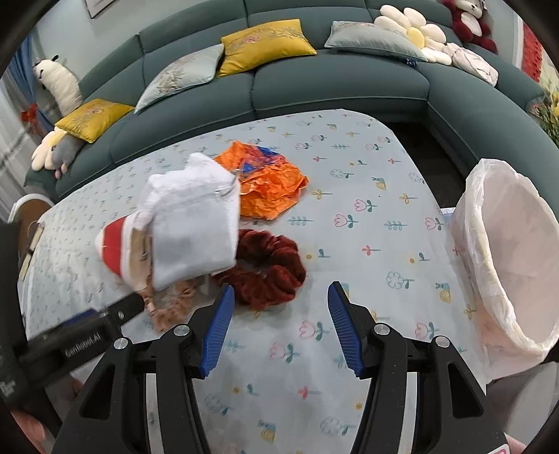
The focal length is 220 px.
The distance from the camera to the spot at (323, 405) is 0.125 meters.
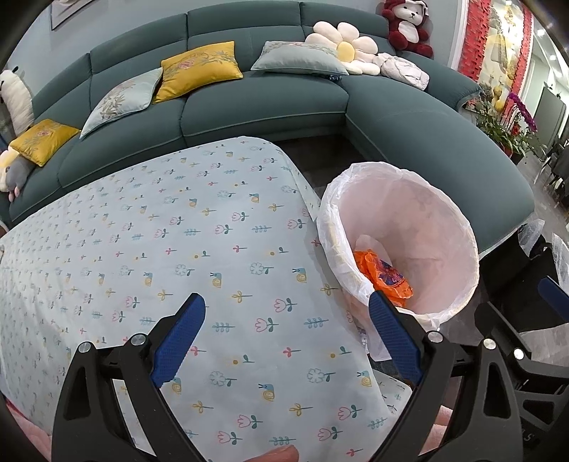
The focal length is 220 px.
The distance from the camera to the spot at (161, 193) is 0.335 meters.
